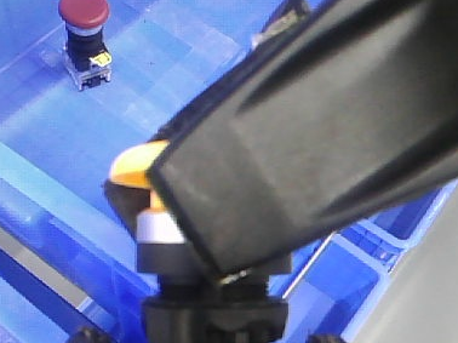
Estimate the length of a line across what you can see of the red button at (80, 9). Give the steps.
Physical size: about 3.9 cm
Opposite edges: (58, 9), (108, 9)
Apparent size = 108 - 58 = 50 px
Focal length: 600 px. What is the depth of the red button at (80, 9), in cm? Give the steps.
Distance from the camera = focal length * physical size / apparent size = 600 * 3.9 / 50 = 46.8 cm
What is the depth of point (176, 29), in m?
0.566
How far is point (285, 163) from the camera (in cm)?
10.6
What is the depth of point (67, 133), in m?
0.495
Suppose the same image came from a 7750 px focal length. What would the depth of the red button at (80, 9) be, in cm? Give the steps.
Distance from the camera = focal length * physical size / apparent size = 7750 * 3.9 / 50 = 604.5 cm
